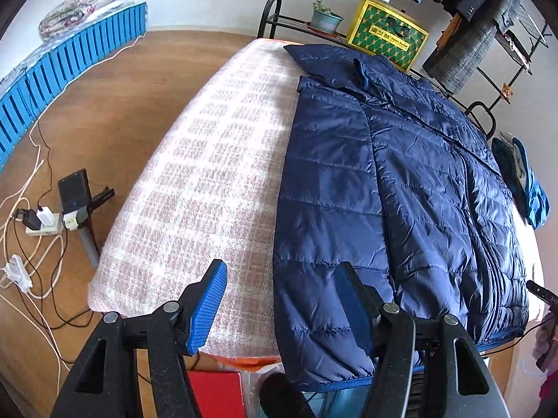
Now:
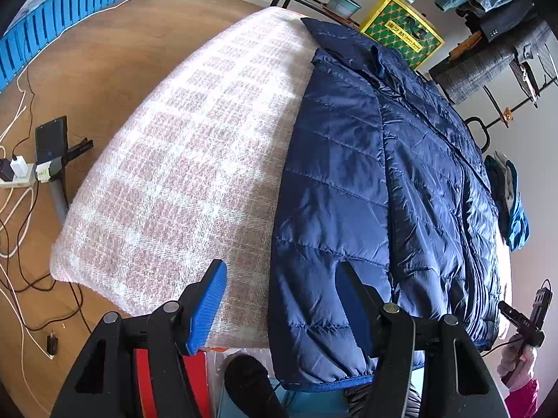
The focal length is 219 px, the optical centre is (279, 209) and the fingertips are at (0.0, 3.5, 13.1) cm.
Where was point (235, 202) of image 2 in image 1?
[240, 232]
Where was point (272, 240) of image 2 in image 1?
[273, 260]
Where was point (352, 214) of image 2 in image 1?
[345, 227]
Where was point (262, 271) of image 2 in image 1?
[269, 287]
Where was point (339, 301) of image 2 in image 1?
[339, 306]
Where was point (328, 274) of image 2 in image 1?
[324, 283]
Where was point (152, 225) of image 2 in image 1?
[173, 258]
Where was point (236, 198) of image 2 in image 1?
[241, 229]
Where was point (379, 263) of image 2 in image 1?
[377, 268]
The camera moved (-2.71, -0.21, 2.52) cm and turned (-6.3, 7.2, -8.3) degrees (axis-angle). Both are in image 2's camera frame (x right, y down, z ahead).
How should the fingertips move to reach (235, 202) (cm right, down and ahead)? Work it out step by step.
In image 1: (240, 232)
Lens distortion: small
Corrected for the turn = (240, 232) rotated by (6.3, -7.2, 8.3) degrees = (210, 200)
Shift in x = 210 - 235 = -25 px
Pixels from centre = 210 - 279 = -69 px
Depth = (focal length * move right - pixels from centre * move ahead) / shift = (219 * (-2.71) - (-69) * 2.52) / (-25) = (-593.49 - (-173.88)) / (-25) = -419.61 / (-25) = 16.8 cm
Right of the camera = (x - centre x) * depth / focal length = (235 - 279) * 16.8 / 219 = -3.4 cm
Down from the camera = (y - centre y) * depth / focal length = (202 - 209) * 16.8 / 219 = -0.5 cm
Offset = (right, down, depth) - fingertips = (-3.4, -0.5, 16.8) - (0.0, 3.5, 13.1) = (-3.4, -4.0, 3.7) cm
Between the fingers? no
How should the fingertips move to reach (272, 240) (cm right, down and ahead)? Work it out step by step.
In image 1: (273, 260)
Lens distortion: small
Corrected for the turn = (273, 260) rotated by (6.3, -7.2, 8.3) degrees = (240, 232)
Shift in x = 240 - 272 = -32 px
Pixels from centre = 240 - 279 = -39 px
Depth = (focal length * move right - pixels from centre * move ahead) / shift = (219 * (-2.71) - (-39) * 2.52) / (-32) = (-593.49 - (-98.28)) / (-32) = -495.21 / (-32) = 15.5 cm
Right of the camera = (x - centre x) * depth / focal length = (272 - 279) * 15.5 / 219 = -0.5 cm
Down from the camera = (y - centre y) * depth / focal length = (240 - 209) * 15.5 / 219 = 2.2 cm
Offset = (right, down, depth) - fingertips = (-0.5, 2.2, 15.5) - (0.0, 3.5, 13.1) = (-0.5, -1.3, 2.4) cm
Between the fingers? no
